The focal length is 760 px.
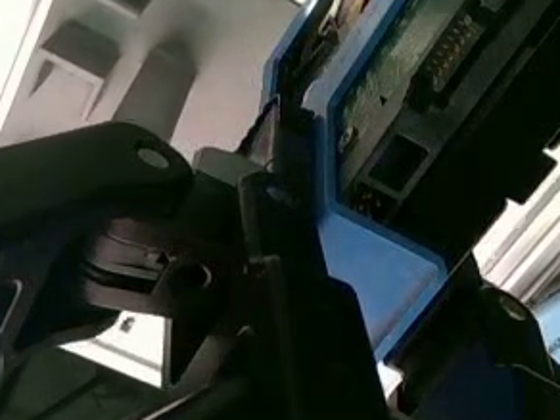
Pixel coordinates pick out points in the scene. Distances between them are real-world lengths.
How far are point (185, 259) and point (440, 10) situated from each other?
2.32 inches

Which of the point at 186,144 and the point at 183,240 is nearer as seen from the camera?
the point at 183,240

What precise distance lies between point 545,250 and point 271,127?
0.42 m

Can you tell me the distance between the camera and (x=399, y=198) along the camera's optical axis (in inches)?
5.12

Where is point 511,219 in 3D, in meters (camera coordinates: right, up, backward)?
(0.157, -0.007, -0.510)

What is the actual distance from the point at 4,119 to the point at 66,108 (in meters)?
0.04

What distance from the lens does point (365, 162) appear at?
0.13m

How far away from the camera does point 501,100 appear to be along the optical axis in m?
0.12

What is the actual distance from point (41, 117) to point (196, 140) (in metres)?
0.10

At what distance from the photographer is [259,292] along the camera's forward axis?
0.310 feet

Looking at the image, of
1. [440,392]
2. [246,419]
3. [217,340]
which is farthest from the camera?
[440,392]

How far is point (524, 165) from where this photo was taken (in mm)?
122

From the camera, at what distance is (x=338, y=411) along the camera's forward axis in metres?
0.08

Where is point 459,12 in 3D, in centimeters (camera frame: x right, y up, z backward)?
(2.8, 3.1, -11.9)

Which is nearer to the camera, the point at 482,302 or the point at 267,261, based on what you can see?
the point at 267,261

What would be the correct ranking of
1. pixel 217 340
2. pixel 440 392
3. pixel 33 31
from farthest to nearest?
pixel 33 31
pixel 440 392
pixel 217 340

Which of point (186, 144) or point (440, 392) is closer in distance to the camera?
point (440, 392)

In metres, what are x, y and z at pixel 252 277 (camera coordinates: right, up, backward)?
(-0.004, -0.009, -0.098)

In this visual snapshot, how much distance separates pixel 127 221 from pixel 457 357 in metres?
0.06

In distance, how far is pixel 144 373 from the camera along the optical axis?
58.9 centimetres

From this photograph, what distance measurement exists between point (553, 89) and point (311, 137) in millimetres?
49

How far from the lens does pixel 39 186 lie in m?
0.10

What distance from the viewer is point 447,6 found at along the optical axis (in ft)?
0.41
